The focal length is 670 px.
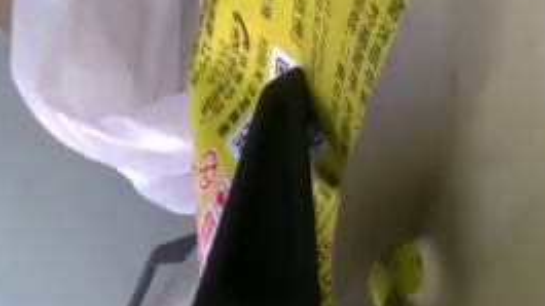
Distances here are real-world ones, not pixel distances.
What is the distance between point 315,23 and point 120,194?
48.40 inches

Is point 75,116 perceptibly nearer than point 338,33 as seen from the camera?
No

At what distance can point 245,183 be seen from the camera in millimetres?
99

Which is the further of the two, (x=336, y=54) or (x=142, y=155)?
(x=142, y=155)

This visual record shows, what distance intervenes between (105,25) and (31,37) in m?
0.042

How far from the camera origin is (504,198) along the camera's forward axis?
70 mm

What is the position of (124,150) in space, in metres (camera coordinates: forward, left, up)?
(0.345, 0.075, 0.001)

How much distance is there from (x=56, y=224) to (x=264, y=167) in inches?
52.89

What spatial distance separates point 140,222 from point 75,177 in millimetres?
173

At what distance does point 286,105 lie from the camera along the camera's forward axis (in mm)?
113

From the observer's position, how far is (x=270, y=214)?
96 mm

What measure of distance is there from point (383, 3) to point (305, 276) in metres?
0.041

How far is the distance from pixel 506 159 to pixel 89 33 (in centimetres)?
35.8

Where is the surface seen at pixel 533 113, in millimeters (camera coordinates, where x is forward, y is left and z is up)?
(67, -26, 4)

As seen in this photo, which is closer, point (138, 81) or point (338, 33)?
point (338, 33)

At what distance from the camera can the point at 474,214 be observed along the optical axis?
75 mm

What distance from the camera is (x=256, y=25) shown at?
0.142 metres

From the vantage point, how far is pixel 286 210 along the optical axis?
0.096 meters

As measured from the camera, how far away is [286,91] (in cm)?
11.6

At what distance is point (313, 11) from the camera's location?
0.383ft

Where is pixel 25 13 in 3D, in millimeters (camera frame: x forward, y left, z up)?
(383, 141, 80)
